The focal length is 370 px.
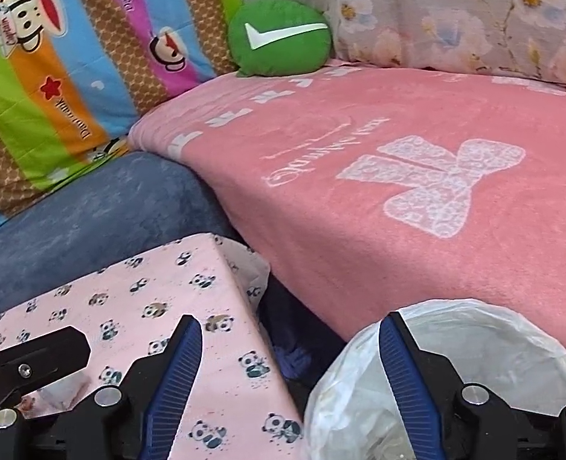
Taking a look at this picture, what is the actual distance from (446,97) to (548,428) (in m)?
0.806

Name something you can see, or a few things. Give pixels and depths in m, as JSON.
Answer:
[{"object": "pink panda-print cloth", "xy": [192, 302], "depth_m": 0.465}, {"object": "white liner", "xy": [482, 332], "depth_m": 0.333}, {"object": "striped monkey-print cover", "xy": [5, 23], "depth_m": 0.659}]

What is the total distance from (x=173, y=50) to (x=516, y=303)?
1.105 m

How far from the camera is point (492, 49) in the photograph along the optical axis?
761mm

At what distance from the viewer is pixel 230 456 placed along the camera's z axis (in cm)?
28.5

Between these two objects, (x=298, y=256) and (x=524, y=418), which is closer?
(x=524, y=418)

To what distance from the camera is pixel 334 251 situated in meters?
0.504

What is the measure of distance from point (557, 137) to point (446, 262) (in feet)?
1.249

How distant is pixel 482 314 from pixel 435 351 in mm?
73

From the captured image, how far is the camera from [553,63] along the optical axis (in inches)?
25.70

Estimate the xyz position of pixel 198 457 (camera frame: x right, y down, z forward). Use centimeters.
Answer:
(-7.8, 20.6, 28.8)

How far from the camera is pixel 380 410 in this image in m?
0.380

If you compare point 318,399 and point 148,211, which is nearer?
point 318,399

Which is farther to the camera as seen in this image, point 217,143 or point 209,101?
point 209,101

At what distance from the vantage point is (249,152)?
68.9cm

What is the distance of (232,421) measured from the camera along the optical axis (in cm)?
31.5

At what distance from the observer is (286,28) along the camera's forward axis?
1.129 m

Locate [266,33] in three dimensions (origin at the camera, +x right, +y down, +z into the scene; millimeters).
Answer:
(-57, -657, 1132)
